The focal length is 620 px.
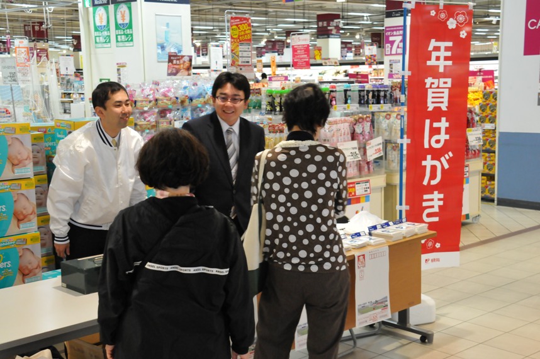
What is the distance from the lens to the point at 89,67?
8078 millimetres

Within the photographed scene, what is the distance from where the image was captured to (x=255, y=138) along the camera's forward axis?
11.5 ft

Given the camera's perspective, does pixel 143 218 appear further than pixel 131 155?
No

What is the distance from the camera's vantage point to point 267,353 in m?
2.92

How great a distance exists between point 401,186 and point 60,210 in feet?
8.02

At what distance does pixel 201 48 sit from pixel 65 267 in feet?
81.4

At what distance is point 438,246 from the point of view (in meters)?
4.82

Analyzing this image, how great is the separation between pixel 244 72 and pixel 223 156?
2.28m

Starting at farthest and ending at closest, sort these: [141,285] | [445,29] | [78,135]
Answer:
[445,29], [78,135], [141,285]

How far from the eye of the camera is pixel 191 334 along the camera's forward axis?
204 cm

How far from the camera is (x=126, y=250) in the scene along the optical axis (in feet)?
6.63

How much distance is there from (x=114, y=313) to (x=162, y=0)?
5.95 meters

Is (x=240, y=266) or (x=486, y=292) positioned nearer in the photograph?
(x=240, y=266)

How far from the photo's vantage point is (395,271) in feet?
13.6

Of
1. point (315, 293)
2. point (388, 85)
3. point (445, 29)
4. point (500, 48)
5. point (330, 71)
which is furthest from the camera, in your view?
point (330, 71)

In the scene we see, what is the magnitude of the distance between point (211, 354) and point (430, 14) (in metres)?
3.27

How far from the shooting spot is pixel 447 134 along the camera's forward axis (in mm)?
4652

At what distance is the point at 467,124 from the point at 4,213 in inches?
236

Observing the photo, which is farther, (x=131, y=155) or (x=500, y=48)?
(x=500, y=48)

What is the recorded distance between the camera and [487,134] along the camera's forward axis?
1035 centimetres

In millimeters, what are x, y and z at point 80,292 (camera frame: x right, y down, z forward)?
(-934, 558, 3039)

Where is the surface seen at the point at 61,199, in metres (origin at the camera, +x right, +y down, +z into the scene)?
(-1.23, 0.12, 3.63)

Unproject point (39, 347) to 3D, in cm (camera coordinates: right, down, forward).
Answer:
(-96, 70, 257)
